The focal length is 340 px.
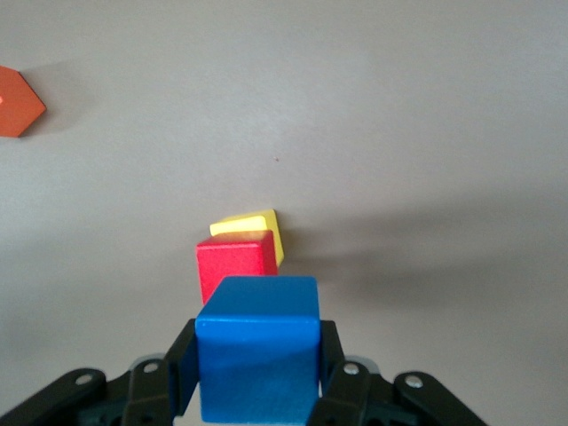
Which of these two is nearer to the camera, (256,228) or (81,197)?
(256,228)

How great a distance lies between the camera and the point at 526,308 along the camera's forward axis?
31.4cm

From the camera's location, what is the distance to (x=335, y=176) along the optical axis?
32.1cm

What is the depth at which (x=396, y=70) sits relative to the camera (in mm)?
301

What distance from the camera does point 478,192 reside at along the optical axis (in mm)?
306

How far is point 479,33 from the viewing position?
11.32 inches

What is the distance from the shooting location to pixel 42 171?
36.2 cm

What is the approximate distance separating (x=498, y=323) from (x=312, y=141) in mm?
244

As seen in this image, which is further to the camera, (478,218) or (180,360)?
(478,218)

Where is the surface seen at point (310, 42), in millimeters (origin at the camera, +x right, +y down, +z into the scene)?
(21, -155, 307)

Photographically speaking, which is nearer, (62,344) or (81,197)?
(81,197)

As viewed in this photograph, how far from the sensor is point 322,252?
13.12 inches

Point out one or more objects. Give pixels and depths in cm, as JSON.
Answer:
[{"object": "blue block", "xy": [259, 347], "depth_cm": 13.5}]

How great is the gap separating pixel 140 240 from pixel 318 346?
0.28m

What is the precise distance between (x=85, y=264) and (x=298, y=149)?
0.859ft

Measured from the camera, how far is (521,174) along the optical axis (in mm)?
299

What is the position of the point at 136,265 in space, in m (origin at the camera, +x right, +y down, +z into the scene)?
(-0.159, 0.055, 0.363)

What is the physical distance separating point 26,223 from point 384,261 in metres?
0.38
